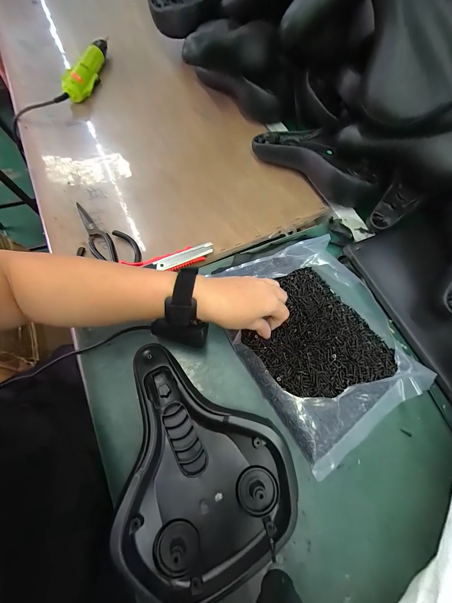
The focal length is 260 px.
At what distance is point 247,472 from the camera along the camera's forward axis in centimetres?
27.7

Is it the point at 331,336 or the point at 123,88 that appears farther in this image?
the point at 123,88

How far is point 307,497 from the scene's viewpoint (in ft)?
1.043

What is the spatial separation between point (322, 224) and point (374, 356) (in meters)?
0.253

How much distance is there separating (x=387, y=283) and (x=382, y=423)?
216mm

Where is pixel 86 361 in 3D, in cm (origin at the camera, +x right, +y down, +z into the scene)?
(-19.7, 8.5, 36.5)

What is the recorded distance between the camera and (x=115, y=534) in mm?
231

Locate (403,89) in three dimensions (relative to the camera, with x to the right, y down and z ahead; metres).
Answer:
(0.277, -0.330, 0.403)

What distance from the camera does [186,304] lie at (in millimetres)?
290

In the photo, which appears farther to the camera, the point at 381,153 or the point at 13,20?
the point at 13,20

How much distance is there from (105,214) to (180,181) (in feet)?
0.546

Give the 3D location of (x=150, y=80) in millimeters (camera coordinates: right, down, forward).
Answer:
(-212, -618, 724)

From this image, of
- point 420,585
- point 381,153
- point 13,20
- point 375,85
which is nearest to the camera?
point 420,585

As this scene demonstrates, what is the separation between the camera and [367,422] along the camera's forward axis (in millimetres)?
344

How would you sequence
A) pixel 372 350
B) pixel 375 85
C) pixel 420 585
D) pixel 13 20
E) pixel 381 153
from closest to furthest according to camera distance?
1. pixel 420 585
2. pixel 372 350
3. pixel 375 85
4. pixel 381 153
5. pixel 13 20

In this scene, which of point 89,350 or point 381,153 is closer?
point 89,350

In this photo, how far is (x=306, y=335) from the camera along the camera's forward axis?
38.4cm

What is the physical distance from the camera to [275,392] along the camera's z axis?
34.9 cm

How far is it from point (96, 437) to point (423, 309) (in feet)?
1.643

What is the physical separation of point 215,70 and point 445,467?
0.792 m

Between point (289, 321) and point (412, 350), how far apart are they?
0.638 feet

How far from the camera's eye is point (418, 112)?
15.82 inches

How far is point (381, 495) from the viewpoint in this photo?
1.050 ft
